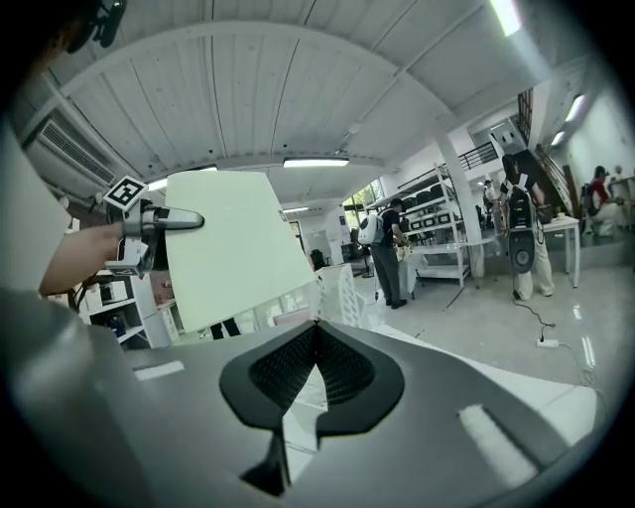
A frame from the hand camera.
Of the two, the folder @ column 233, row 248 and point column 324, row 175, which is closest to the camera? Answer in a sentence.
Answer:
The folder @ column 233, row 248 is closest.
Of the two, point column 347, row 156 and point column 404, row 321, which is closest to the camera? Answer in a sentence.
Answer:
Point column 404, row 321 is closest.
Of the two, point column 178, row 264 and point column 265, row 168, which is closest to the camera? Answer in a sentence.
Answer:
Point column 178, row 264 is closest.
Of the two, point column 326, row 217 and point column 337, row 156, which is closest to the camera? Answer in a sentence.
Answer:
Point column 337, row 156 is closest.
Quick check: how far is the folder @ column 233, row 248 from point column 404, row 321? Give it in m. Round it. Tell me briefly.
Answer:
Around 2.1 meters.
